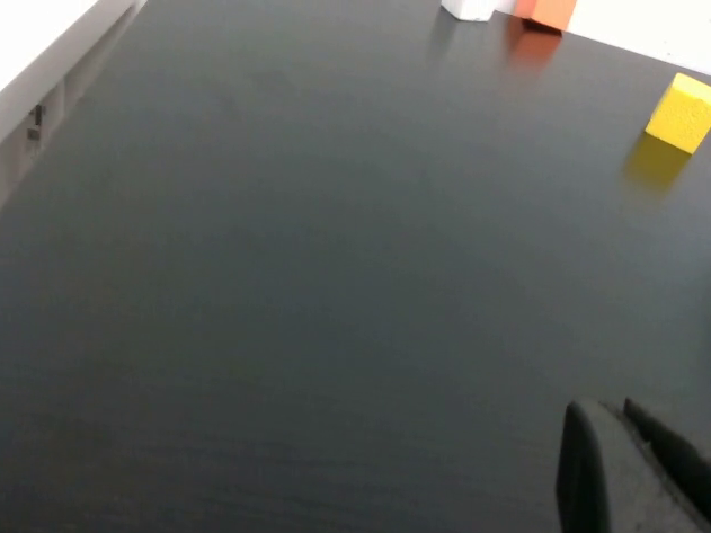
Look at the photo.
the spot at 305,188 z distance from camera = 329 millimeters.
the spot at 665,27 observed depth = 629 millimeters.
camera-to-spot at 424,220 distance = 336 millimeters.
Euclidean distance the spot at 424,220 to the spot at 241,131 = 106 millimeters.
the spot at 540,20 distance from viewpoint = 610 millimeters.
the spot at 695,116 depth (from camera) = 479 millimeters.
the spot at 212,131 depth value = 346 millimeters.
